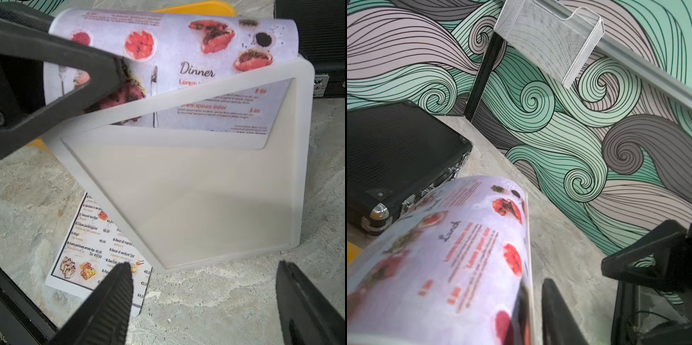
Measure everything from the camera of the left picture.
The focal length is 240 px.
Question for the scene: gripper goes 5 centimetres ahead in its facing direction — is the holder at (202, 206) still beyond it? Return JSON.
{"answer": true}
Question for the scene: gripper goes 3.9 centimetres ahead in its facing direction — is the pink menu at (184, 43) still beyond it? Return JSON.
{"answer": true}
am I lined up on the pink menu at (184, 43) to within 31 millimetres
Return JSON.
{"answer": false}
